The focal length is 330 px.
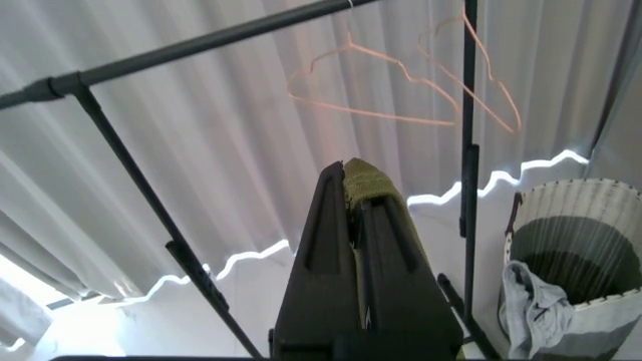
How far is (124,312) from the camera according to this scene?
61.94 inches

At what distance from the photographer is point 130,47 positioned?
1059 mm

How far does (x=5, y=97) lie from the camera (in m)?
0.510

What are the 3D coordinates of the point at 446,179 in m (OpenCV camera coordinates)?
(0.635, -0.011, 1.631)

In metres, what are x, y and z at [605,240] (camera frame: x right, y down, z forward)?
(0.893, 0.182, 1.011)

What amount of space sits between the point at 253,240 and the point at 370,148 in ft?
2.392

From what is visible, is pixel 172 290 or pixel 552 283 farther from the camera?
pixel 172 290

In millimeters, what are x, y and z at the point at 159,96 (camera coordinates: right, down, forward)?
(-580, -310, 1166)

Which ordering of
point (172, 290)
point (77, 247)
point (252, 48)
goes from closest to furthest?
point (252, 48), point (77, 247), point (172, 290)

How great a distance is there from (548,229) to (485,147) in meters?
0.562

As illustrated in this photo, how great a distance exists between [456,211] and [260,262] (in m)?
1.005

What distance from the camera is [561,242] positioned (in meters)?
1.100

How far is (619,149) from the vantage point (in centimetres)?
134.9

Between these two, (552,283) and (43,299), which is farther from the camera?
(43,299)

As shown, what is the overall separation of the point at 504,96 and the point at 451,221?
603mm

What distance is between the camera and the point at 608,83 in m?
1.437

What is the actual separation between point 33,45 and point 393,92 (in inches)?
48.58

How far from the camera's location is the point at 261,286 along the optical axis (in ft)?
4.978

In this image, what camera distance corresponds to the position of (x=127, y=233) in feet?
4.771

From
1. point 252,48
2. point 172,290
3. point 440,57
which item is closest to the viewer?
point 252,48

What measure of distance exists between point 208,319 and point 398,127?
1191 millimetres

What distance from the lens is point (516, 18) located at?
4.027ft

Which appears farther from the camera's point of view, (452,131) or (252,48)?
(452,131)
